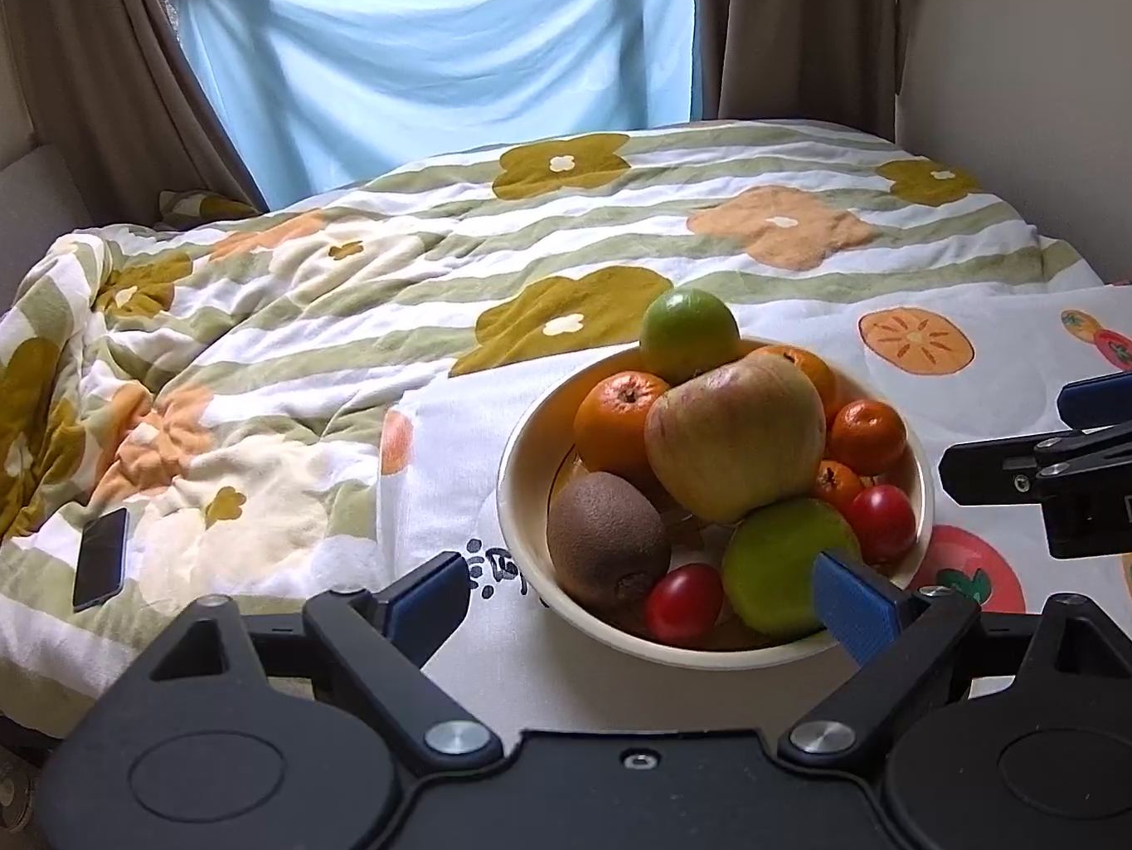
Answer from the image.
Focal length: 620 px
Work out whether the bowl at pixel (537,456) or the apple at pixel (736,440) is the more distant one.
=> bowl
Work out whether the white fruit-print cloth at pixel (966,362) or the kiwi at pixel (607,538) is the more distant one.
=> white fruit-print cloth
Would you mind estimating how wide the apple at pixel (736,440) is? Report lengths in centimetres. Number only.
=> 7.1
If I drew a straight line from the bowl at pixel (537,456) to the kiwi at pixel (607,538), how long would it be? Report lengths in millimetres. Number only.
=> 75
